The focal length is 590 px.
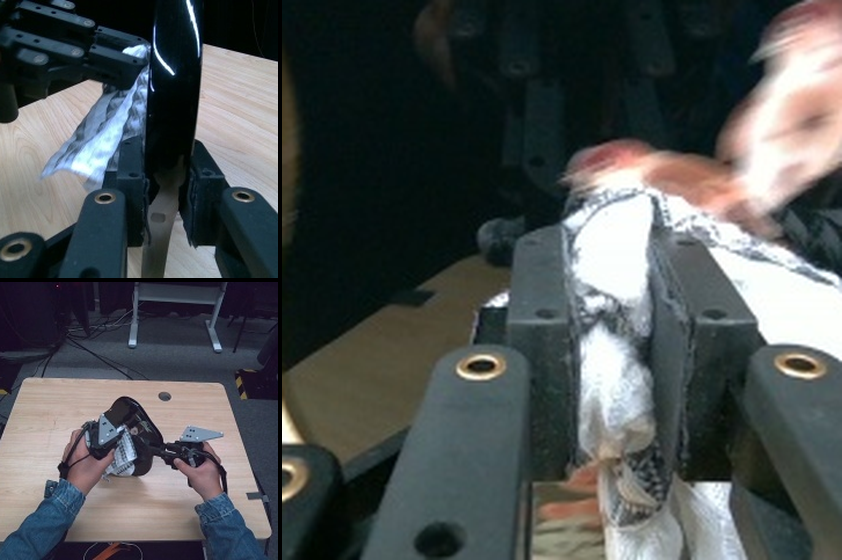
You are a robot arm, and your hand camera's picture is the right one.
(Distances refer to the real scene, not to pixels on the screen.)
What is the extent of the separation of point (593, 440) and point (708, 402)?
21 millimetres

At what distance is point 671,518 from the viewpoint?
0.290 ft

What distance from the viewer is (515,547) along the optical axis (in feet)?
0.159

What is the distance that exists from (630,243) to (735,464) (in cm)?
4.1

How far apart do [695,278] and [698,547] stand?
41 mm

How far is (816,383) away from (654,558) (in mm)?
40

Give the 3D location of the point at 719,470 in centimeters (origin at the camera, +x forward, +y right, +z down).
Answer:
(8.4, 2.3, 2.8)

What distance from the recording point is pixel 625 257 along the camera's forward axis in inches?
4.00

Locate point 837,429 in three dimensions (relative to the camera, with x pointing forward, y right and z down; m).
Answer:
(0.061, 0.029, 0.016)

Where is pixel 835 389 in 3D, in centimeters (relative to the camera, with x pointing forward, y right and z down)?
(6.7, 3.2, 1.3)

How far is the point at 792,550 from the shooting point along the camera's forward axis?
65 mm

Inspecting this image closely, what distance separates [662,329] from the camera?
0.295ft

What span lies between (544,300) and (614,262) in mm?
21

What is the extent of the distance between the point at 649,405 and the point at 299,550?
5.7 cm

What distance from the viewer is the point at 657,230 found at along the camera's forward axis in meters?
0.106

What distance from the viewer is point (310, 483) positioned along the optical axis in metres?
0.058

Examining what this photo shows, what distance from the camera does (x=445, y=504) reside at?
0.052 m

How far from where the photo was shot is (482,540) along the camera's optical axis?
0.049 meters
